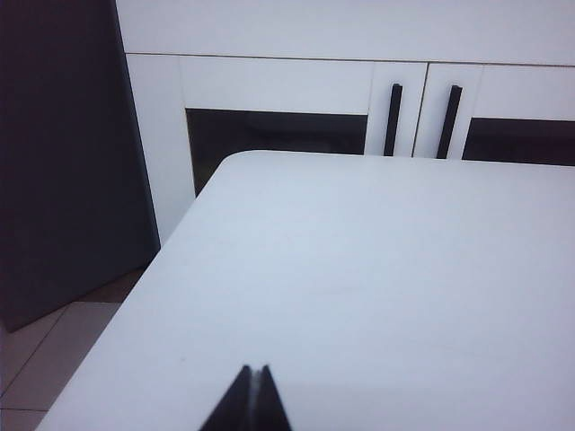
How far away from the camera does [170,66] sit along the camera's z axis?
553 mm

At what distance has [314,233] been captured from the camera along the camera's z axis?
375 mm

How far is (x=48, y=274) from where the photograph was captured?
1252 mm

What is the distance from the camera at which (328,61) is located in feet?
1.76

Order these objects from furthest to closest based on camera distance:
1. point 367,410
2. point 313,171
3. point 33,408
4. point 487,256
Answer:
point 33,408
point 313,171
point 487,256
point 367,410

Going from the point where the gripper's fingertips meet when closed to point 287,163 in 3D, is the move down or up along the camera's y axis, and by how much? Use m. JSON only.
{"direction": "up", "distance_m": 0.105}

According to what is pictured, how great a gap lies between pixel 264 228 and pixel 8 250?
1073mm

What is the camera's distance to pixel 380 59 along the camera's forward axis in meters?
0.53

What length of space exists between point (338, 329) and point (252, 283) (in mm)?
76

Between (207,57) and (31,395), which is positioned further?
(31,395)

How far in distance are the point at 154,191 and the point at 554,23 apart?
1.946 feet

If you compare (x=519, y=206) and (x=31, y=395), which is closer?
(x=519, y=206)

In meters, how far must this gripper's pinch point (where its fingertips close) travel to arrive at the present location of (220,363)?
0.16

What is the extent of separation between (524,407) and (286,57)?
0.47 meters

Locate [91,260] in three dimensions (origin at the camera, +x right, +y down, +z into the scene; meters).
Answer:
(-0.669, 0.146, 1.346)

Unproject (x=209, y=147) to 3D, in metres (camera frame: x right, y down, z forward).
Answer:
(-0.128, -0.103, 0.610)

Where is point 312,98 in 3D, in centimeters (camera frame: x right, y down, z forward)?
(2.4, -16.3, 56.3)

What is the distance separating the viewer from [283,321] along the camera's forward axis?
275mm

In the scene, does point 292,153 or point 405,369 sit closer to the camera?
point 405,369

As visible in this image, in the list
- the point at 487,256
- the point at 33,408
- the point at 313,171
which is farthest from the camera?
the point at 33,408

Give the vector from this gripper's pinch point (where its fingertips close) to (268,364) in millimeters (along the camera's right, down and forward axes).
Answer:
(-7, 50, 148)

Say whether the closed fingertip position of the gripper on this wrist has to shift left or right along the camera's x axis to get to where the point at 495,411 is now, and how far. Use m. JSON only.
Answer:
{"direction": "right", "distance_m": 0.116}

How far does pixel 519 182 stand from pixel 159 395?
44.6cm

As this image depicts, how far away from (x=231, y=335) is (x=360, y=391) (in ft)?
0.29

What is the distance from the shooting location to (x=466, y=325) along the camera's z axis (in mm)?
274

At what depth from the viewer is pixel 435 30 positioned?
0.51m

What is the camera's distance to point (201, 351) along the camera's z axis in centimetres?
25.1
